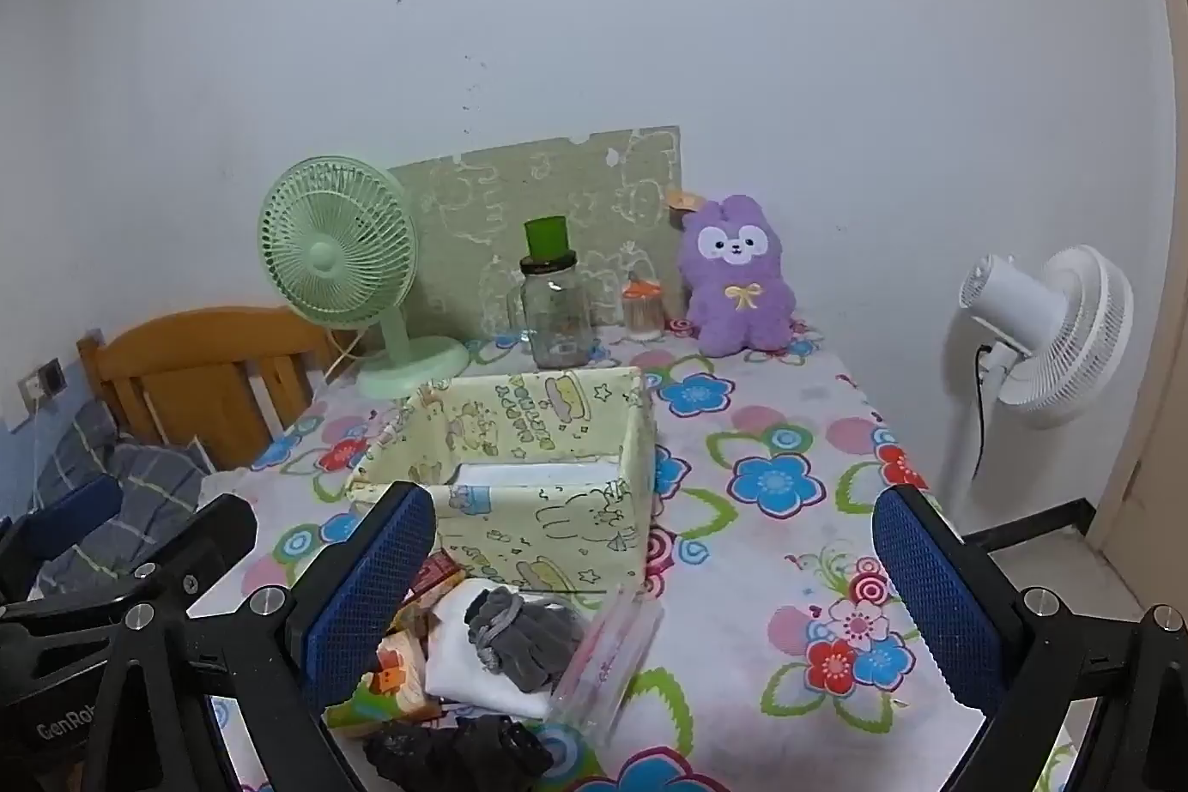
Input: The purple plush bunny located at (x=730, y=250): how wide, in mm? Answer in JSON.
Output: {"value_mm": 121}
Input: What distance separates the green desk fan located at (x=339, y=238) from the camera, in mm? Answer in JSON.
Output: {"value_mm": 505}
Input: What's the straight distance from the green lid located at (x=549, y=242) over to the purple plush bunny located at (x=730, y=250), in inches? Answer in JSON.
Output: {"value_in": 8.9}
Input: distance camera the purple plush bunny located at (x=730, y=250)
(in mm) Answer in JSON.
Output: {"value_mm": 659}
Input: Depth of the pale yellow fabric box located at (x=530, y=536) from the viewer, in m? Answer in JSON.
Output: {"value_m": 0.304}
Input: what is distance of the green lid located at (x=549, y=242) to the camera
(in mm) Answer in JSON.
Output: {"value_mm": 619}
